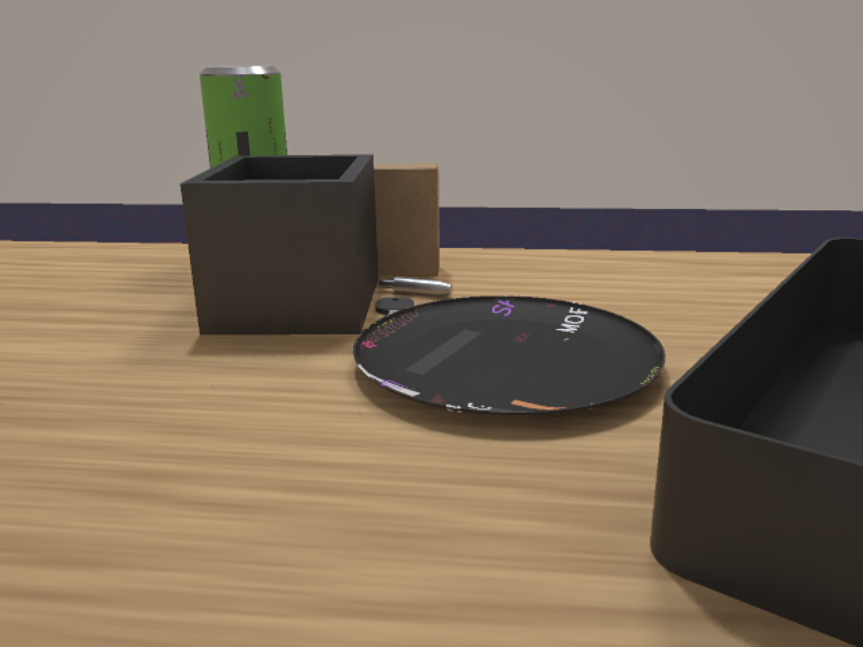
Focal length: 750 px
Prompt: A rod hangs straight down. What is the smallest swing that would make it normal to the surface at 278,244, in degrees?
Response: 90 deg

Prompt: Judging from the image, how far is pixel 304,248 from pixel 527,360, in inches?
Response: 5.1 inches

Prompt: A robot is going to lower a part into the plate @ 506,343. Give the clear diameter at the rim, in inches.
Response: 5.7 inches

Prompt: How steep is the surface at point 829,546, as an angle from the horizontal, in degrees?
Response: 90 deg

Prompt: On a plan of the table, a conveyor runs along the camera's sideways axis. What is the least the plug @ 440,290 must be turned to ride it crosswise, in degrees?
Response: 70 deg

